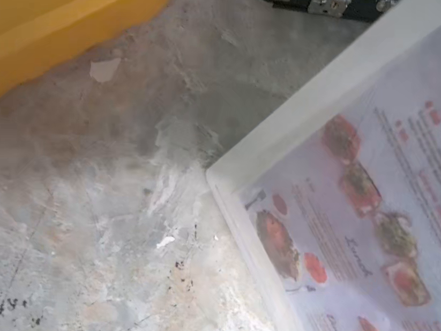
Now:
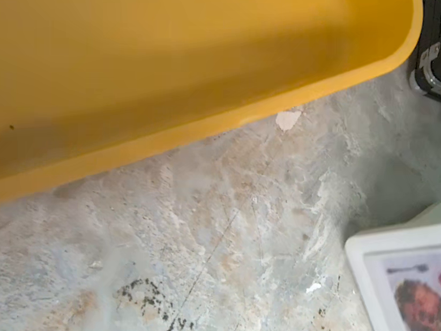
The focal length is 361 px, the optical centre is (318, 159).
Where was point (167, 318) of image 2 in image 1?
out of view
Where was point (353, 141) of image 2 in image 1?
[193, 78]
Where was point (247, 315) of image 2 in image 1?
[89, 283]
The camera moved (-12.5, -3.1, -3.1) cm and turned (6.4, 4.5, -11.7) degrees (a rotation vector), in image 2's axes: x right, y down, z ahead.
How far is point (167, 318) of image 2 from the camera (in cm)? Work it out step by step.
In image 1: out of view, so can't triangulate
Depth by eye ≈ 21.3 cm
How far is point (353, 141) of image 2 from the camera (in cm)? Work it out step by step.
In image 1: (193, 78)
Lens distortion: small, but non-square pixels can throw off triangulation
Depth by eye ≈ 28.2 cm
